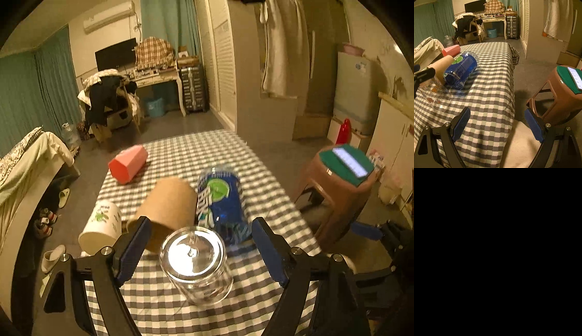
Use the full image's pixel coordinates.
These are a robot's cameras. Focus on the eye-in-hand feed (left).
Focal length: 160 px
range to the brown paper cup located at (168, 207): 0.181 m.
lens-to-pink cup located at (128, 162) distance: 0.321 m.
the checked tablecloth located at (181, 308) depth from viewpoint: 0.146 m.
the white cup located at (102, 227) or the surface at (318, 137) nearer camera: The white cup located at (102, 227).
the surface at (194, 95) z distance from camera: 2.028 m.
